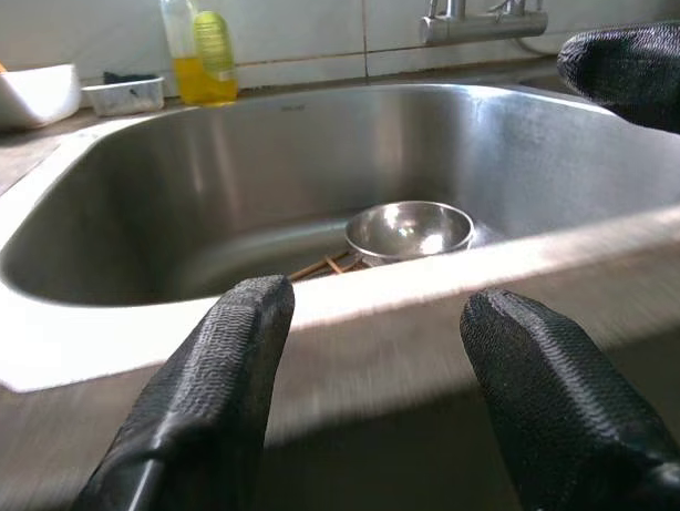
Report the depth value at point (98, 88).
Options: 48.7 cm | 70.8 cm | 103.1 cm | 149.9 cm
48.7 cm
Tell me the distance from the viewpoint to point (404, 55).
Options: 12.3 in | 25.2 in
25.2 in
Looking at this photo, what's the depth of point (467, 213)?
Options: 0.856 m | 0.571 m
0.571 m
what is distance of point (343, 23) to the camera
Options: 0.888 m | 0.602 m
0.602 m
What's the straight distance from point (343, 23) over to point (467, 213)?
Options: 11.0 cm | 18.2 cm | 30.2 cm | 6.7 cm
30.2 cm
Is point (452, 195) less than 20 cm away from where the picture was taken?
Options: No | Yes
No
